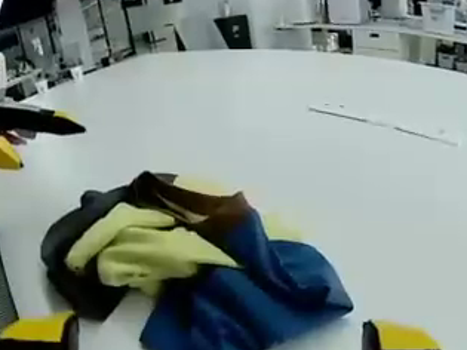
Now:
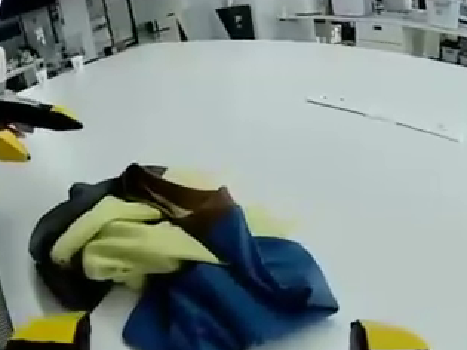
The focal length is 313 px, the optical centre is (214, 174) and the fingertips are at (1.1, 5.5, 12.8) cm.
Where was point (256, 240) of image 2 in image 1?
[272, 243]
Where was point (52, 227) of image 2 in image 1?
[65, 234]
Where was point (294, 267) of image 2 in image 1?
[308, 268]
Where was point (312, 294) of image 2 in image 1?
[329, 293]
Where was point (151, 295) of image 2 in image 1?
[169, 300]
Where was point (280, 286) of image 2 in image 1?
[299, 286]
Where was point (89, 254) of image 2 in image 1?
[105, 260]
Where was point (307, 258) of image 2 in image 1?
[320, 259]
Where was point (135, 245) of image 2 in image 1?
[151, 250]
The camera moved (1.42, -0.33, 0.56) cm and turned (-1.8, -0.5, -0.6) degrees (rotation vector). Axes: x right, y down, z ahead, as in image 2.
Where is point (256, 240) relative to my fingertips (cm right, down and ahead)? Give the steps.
Match in image 1: (272, 243)
Lens distortion: small
Without the rotation = (272, 243) rotated by (1.8, 0.5, 0.6) degrees = (274, 233)
Shift in x = 274 − 256 = 18 px
Pixels from centre = 274 − 214 = 60 px
Depth = (focal length × move right − pixels from centre × move ahead) / shift = (313 × 1.42 − 60 × 0.56) / 18 = (444.46 − 33.6) / 18 = 410.86 / 18 = 22.8 cm
Right of the camera = (x − centre x) × depth / focal length = (256 − 214) × 22.8 / 313 = 3.1 cm
Down from the camera = (y − centre y) × depth / focal length = (240 − 174) × 22.8 / 313 = 4.8 cm
From the fingertips = (right, down, depth) − fingertips = (3.1, 4.8, 22.8) − (1.1, 5.5, 12.8) = (2.0, -0.7, 10.0) cm
Would the fingertips close on that exact spot? no
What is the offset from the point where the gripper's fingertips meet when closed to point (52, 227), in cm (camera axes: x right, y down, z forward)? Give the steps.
Match in image 1: (65, 234)
Lens distortion: too large to triangulate
Depth by eye ≈ 25.2 cm
Right of the camera ≈ -14.5 cm
Down from the camera ≈ 4.7 cm
From the fingertips = (right, down, depth) − fingertips = (-14.5, 4.7, 25.2) − (1.1, 5.5, 12.8) = (-15.6, -0.8, 12.4) cm
Would the fingertips close on that exact spot? no
